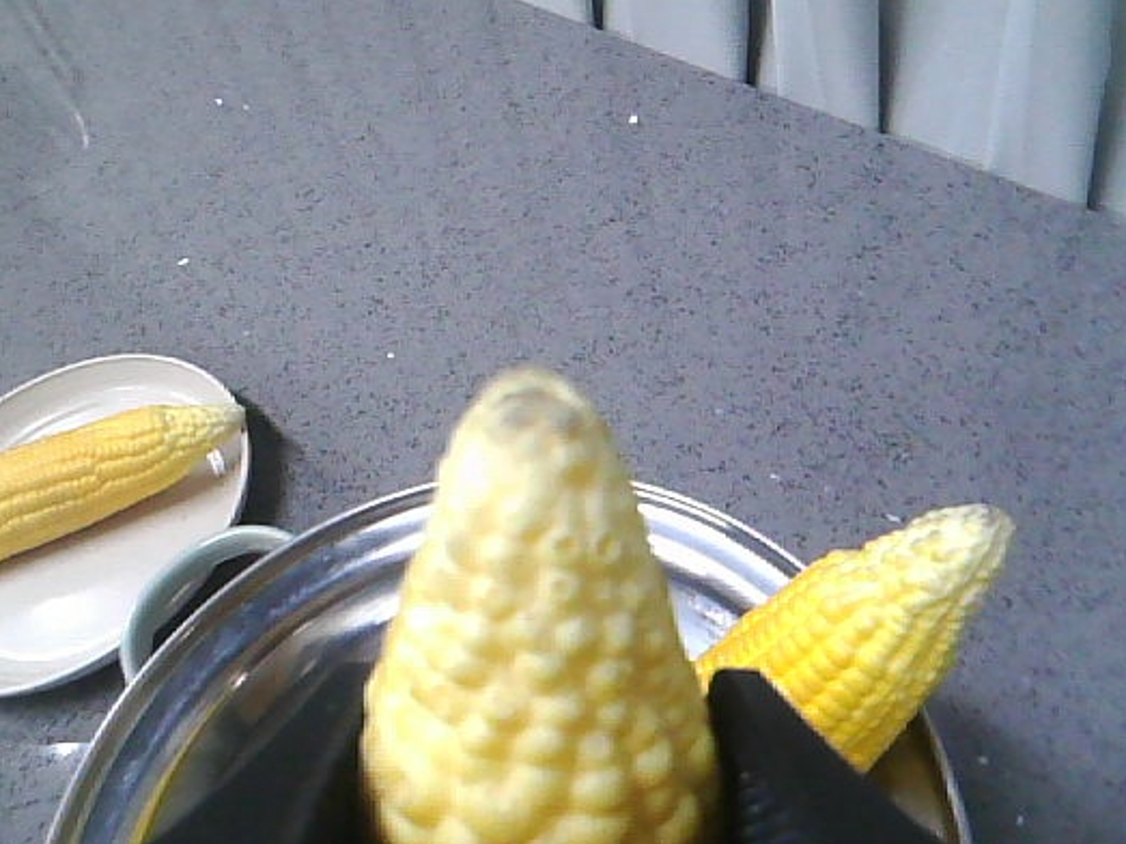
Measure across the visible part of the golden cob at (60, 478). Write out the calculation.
Actual size ≈ 4.5 cm
Edges: (47, 438), (78, 528)
Size in pixels = √((78 − 47)² + (528 − 438)²) = 95 px
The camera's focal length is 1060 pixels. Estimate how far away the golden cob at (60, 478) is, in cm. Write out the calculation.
Distance from the camera = focal length × actual size / size in pixels = 1060 × 4.5 / 95 = 50.2 cm
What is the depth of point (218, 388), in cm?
55.0
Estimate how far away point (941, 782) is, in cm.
26.1
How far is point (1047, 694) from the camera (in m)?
0.398
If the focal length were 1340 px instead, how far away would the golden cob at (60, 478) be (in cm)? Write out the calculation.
Distance from the camera = focal length × actual size / size in pixels = 1340 × 4.5 / 95 = 63.5 cm
